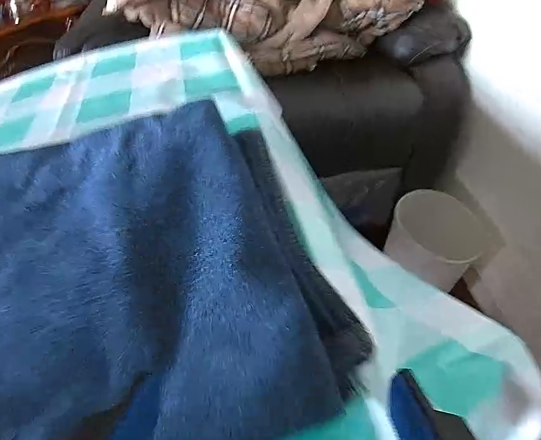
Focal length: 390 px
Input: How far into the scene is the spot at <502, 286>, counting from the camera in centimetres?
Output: 84.1cm
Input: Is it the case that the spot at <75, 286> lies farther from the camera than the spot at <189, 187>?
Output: No
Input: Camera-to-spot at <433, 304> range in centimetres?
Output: 28.8cm
